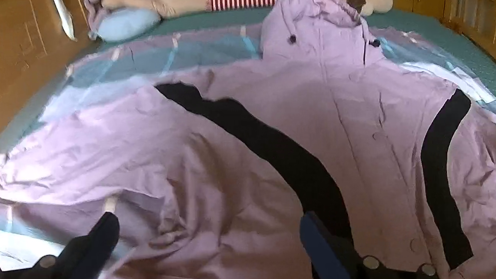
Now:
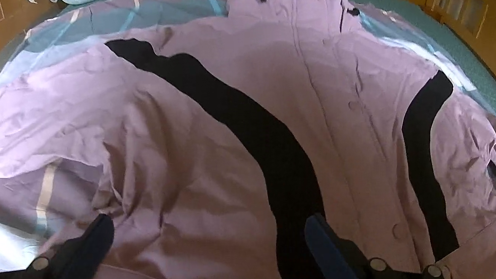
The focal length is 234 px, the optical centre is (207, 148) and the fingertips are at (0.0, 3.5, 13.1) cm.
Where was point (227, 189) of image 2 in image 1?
[271, 215]
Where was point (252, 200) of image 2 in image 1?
[292, 223]
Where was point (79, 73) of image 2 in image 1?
[131, 113]
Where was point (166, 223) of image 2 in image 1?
[223, 243]
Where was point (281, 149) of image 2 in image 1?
[314, 180]
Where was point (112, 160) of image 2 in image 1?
[176, 193]
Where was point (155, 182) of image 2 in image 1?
[213, 211]
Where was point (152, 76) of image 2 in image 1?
[202, 119]
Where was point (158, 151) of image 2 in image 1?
[214, 185]
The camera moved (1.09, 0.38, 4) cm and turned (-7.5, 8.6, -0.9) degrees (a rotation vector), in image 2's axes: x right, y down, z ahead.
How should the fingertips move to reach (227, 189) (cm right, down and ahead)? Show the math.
Match in image 1: (271, 215)
Lens distortion: small
With the camera's turn undone = (271, 215) rotated by (7.5, -8.6, 0.9) degrees = (232, 182)
Parallax in y = 182 - 189 = -7 px, too small to triangulate
Depth ≈ 16.7 cm
Right of the camera = (x - centre x) × depth / focal length = (227 - 207) × 16.7 / 234 = 1.4 cm
Down from the camera = (y - centre y) × depth / focal length = (189 - 148) × 16.7 / 234 = 2.9 cm
From the fingertips = (right, down, depth) - fingertips = (1.4, 2.9, 16.7) - (0.0, 3.5, 13.1) = (1.4, -0.6, 3.6) cm
Between the fingers? no
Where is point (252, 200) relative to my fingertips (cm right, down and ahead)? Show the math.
Match in image 1: (292, 223)
Lens distortion: too large to triangulate
Depth ≈ 16.3 cm
Right of the camera = (x - centre x) × depth / focal length = (252 - 207) × 16.3 / 234 = 3.1 cm
Down from the camera = (y - centre y) × depth / focal length = (200 - 148) × 16.3 / 234 = 3.6 cm
From the fingertips = (right, down, depth) - fingertips = (3.1, 3.6, 16.3) - (0.0, 3.5, 13.1) = (3.1, 0.1, 3.2) cm
Between the fingers? no
